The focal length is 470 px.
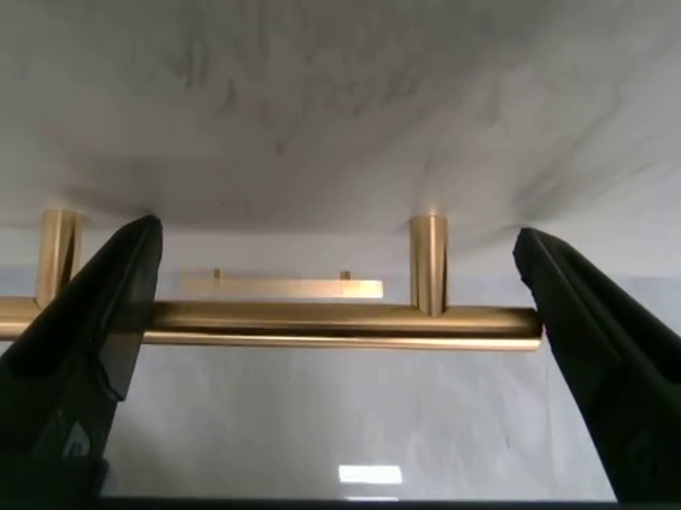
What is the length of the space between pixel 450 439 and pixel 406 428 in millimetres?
47

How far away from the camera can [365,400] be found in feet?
1.602

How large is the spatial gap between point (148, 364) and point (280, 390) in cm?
14.0

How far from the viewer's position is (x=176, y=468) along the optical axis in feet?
1.525

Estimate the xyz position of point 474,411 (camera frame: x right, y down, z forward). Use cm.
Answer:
(14.0, 16.4, 49.6)

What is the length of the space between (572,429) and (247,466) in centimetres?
34.0

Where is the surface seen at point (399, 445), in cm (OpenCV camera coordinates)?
(6.0, 19.8, 48.6)

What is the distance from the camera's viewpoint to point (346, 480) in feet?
1.558

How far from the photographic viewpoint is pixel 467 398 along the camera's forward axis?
1.632ft

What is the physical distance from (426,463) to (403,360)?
107 millimetres

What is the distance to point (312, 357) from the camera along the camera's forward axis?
19.25 inches

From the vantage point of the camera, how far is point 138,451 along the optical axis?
463mm

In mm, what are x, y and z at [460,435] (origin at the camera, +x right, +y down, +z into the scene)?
(124, 188, 492)

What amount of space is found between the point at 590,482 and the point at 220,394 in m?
0.395

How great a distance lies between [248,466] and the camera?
0.472 meters

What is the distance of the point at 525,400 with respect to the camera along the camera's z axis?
1.645ft

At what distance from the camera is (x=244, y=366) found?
0.481m
